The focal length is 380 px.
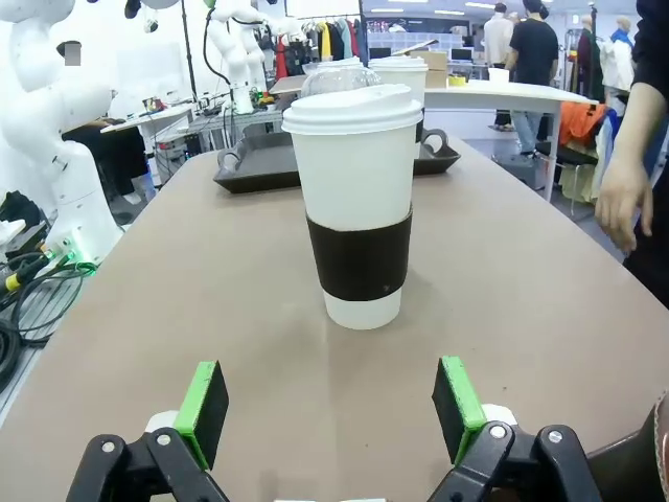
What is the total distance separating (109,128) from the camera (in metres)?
2.074

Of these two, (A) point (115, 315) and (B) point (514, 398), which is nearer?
(B) point (514, 398)

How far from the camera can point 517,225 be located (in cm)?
41.3

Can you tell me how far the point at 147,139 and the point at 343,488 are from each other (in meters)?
2.517

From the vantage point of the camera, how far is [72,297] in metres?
0.602

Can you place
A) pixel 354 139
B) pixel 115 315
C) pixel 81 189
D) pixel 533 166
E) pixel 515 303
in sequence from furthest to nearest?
pixel 533 166, pixel 81 189, pixel 115 315, pixel 515 303, pixel 354 139

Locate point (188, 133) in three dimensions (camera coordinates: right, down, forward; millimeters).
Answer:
(-945, -820, 2215)

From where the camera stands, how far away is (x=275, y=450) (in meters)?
0.201

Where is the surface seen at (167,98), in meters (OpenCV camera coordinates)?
(-1.098, -1.060, 2.152)

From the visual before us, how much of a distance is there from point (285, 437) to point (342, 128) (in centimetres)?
18.0

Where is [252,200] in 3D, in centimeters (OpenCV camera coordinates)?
(-12.1, -8.8, 53.5)

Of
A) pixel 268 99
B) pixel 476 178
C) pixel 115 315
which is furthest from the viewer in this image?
pixel 268 99

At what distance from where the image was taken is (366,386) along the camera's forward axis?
24.0 centimetres

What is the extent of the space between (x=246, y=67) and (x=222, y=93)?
0.337 m

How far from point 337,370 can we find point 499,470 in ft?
0.595

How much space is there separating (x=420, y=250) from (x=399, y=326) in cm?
11.8

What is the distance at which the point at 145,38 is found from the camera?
80.21 inches

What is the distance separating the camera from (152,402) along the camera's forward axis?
233mm

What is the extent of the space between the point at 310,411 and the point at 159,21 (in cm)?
272.9

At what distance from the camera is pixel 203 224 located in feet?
1.573

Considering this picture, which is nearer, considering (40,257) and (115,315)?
(115,315)

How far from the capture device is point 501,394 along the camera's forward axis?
0.721ft
